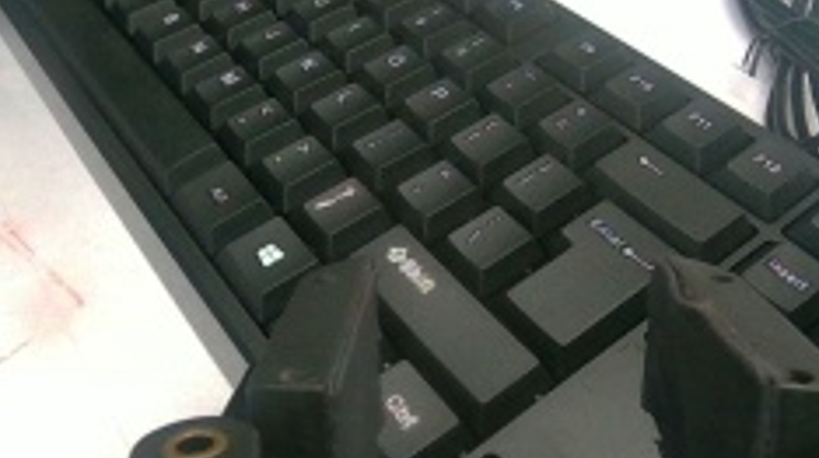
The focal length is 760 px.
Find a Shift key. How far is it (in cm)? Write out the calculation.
Position in the image: (446, 330)
Edges: (409, 359), (475, 297)
Size in the image = sqrt((475 - 409)**2 + (359 - 297)**2) = 91 px
Real size ~ 1.8 cm
Depth = focal length * real size / size in the image = 760 * 1.8 / 91 = 15.0 cm
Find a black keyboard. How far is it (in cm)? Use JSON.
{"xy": [341, 96], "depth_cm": 19.2}
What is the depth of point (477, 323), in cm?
14.7
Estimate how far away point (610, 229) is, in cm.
15.9
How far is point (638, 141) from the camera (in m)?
0.18
